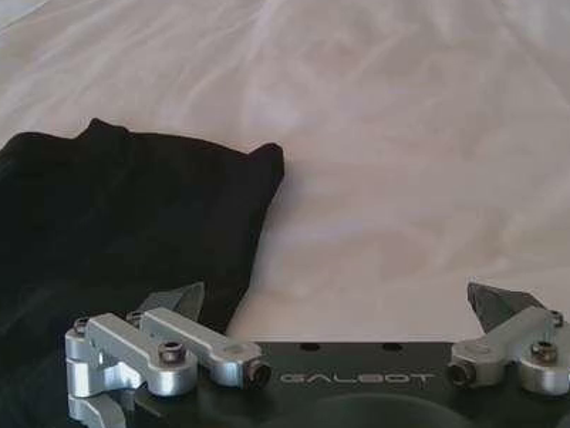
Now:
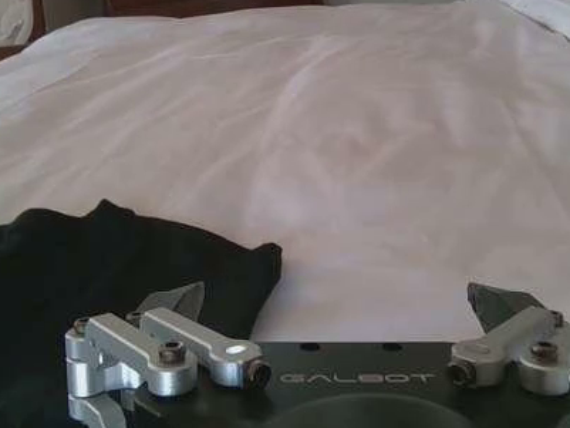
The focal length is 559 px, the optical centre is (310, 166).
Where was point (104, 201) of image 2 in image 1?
[95, 120]
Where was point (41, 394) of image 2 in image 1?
[61, 299]
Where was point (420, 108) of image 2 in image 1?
[405, 10]
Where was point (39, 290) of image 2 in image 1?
[41, 209]
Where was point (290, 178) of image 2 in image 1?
[282, 85]
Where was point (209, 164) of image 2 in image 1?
[197, 79]
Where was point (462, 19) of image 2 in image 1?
out of view
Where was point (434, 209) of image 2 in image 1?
[430, 102]
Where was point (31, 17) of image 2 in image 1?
out of view
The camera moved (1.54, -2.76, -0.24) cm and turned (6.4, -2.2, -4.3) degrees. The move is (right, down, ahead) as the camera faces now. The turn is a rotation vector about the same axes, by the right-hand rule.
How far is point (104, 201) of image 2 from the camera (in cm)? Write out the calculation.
In image 1: (95, 120)
Lens distortion: small
With the camera's turn undone = (95, 120) rotated by (-6.4, 2.2, 4.3) degrees = (122, 168)
Shift in y = 168 - 201 = -33 px
Pixels from centre = 168 - 166 = 2 px
Depth = (focal length · move down - pixels from centre · move ahead) / shift = (559 · (-2.76) - 2 · (-0.24)) / (-33) = (-1542.84 - (-0.48)) / (-33) = -1542.36 / (-33) = 46.7 cm
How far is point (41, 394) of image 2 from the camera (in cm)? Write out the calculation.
In image 1: (61, 299)
Lens distortion: small
With the camera's turn undone = (61, 299) rotated by (-6.4, 2.2, 4.3) degrees = (67, 345)
Shift in y = 345 - 394 = -49 px
Pixels from centre = 345 - 166 = 179 px
Depth = (focal length · move down - pixels from centre · move ahead) / shift = (559 · (-2.76) - 179 · (-0.24)) / (-49) = (-1542.84 - (-42.96)) / (-49) = -1499.88 / (-49) = 30.6 cm
